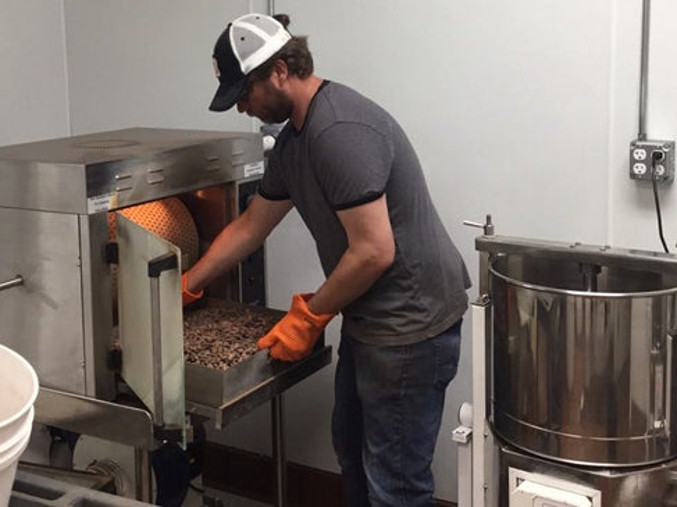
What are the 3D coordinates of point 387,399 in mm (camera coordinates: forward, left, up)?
(2195, -110, -330)

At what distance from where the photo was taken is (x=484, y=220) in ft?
8.35

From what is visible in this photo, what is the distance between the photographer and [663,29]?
7.29ft

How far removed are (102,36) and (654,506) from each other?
2191 mm

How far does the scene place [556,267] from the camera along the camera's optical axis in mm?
2082

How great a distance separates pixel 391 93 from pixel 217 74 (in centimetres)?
65

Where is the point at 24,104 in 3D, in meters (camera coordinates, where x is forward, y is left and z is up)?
(3.07, 0.99, 0.47)

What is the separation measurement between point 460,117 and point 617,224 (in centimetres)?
49

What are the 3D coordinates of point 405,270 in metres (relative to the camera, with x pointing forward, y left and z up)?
(2.15, -0.15, -0.04)

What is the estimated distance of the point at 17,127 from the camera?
3.06 metres

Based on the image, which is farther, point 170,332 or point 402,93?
point 402,93

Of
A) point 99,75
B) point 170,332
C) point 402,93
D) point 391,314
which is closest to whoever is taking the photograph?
point 170,332

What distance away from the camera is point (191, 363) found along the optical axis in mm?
1992

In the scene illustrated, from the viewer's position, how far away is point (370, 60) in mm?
2627

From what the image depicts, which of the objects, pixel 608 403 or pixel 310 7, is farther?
pixel 310 7

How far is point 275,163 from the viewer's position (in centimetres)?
226

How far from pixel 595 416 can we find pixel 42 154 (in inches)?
48.9

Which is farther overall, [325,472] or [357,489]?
[325,472]

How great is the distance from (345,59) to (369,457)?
43.1 inches

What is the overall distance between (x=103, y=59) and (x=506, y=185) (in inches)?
56.2

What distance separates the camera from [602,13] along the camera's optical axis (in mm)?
2282

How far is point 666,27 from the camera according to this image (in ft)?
7.27

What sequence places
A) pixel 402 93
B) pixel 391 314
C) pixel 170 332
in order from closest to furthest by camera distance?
1. pixel 170 332
2. pixel 391 314
3. pixel 402 93
